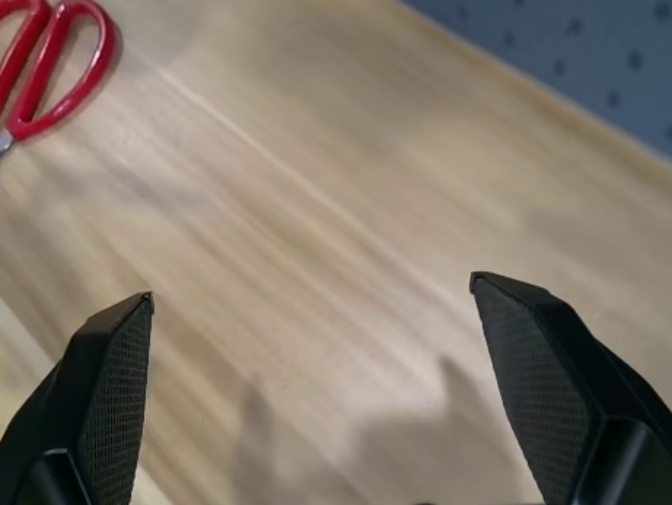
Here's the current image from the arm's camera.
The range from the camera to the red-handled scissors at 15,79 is 0.29 metres.
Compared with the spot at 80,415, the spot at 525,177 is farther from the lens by 0.15 metres.
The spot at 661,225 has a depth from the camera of 0.22 metres.
